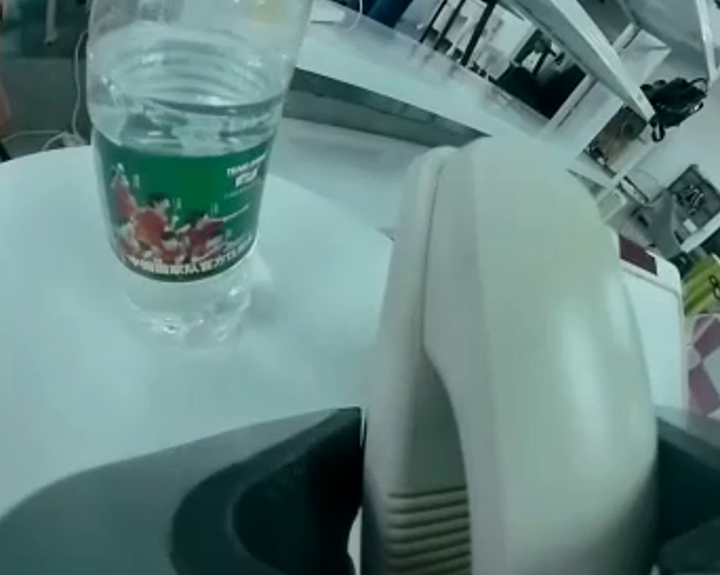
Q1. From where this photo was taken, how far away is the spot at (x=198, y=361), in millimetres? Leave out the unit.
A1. 172

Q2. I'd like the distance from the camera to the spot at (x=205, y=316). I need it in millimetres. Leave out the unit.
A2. 153

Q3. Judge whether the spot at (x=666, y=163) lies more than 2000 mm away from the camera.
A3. yep

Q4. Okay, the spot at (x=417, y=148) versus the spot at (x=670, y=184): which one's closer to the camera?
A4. spot at (x=417, y=148)

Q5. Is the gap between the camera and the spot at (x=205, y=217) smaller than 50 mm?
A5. nope

